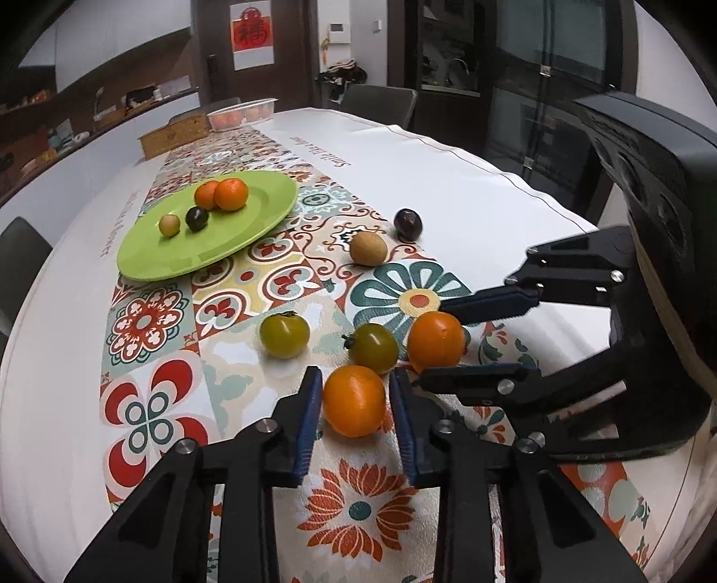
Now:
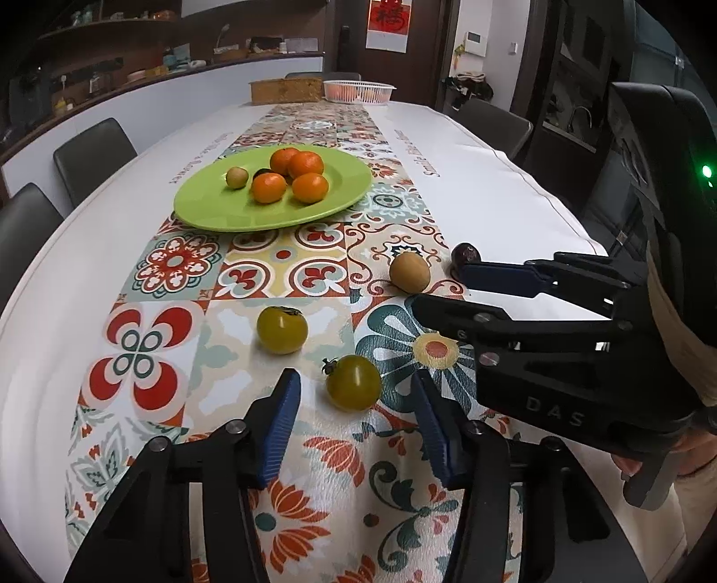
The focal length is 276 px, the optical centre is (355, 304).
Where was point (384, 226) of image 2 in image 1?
[324, 221]
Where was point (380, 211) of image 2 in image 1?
[314, 210]
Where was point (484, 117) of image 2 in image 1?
[369, 99]
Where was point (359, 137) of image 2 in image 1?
[262, 154]
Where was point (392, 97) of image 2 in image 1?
[276, 109]
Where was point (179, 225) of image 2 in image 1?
[131, 289]
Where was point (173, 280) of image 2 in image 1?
[151, 339]
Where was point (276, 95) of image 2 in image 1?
[166, 142]
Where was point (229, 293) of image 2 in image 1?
[213, 327]
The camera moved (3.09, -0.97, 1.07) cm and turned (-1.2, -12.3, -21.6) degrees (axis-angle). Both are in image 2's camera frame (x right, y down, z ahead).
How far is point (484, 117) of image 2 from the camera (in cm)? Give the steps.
Same point in image 1: (369, 99)
Lens distortion: too large to triangulate
Estimated depth: about 60.4 cm
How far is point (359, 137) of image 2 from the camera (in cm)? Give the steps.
Same point in image 1: (262, 154)
Lens distortion: too large to triangulate
Estimated depth: about 45.6 cm
